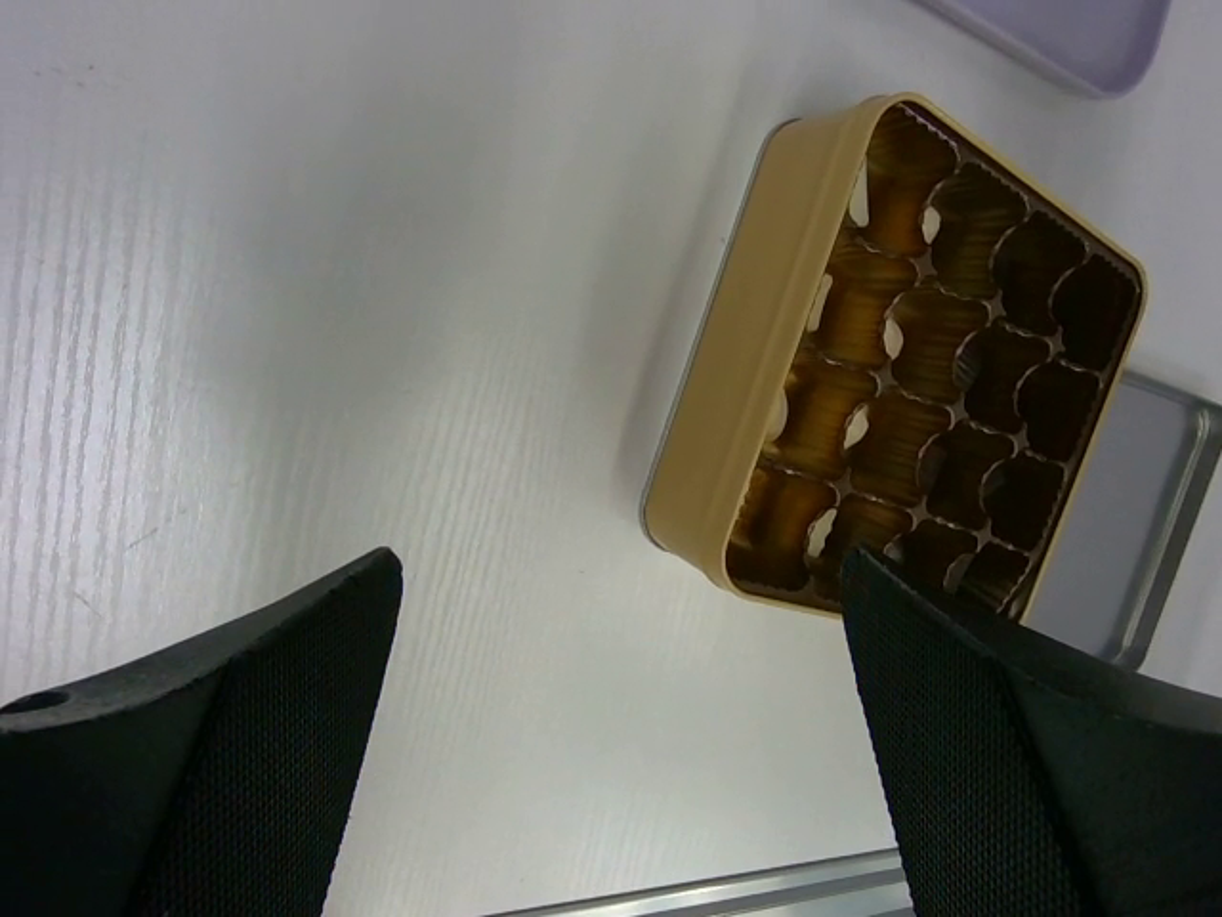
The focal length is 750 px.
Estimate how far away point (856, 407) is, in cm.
28.2
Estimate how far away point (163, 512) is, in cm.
22.4
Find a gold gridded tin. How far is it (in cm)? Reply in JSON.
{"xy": [905, 363], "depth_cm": 30.9}
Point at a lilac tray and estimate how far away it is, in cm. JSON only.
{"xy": [1093, 46], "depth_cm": 35.0}
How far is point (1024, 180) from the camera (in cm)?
27.4
